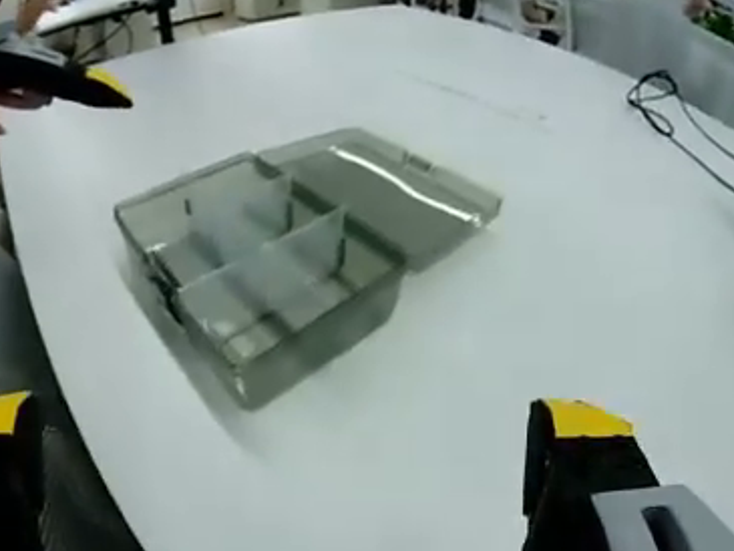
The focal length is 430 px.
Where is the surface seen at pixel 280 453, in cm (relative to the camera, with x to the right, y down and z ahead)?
(-3.9, 8.9, 19.4)

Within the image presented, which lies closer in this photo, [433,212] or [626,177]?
[433,212]

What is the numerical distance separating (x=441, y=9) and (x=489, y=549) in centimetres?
436.5

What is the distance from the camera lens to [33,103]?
239 millimetres

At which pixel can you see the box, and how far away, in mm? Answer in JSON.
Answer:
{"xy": [286, 246], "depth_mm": 233}

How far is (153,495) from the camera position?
165mm

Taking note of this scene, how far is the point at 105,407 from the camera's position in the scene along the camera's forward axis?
0.631ft

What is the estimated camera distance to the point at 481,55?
75.7 cm

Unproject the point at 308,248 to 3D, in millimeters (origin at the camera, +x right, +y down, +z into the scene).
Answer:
(-34, -16, 250)

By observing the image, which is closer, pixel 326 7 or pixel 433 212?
pixel 433 212

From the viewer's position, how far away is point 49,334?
216 millimetres

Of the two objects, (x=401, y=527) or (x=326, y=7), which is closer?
(x=401, y=527)

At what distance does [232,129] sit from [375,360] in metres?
0.323

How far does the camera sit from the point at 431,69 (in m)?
0.646

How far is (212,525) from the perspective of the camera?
0.161 metres

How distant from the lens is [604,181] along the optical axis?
41.5 cm

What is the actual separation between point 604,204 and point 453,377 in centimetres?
27.0

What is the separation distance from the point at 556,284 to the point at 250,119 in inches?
14.58
